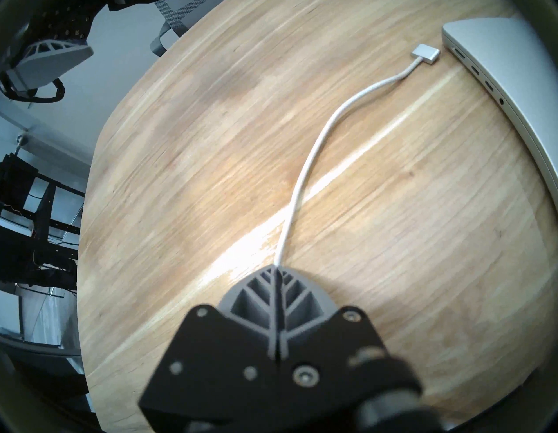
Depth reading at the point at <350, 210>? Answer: 11.9 centimeters.
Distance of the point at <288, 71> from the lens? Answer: 18.1 centimeters.
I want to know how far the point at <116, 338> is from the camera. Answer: 17.5 centimeters.
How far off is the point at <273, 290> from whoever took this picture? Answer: 9.0 centimeters.
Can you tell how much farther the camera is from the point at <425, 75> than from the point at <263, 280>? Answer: 2.4 centimeters.
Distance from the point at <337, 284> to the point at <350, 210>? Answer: 4.1 centimeters.
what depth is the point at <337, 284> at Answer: 11.0 centimeters.
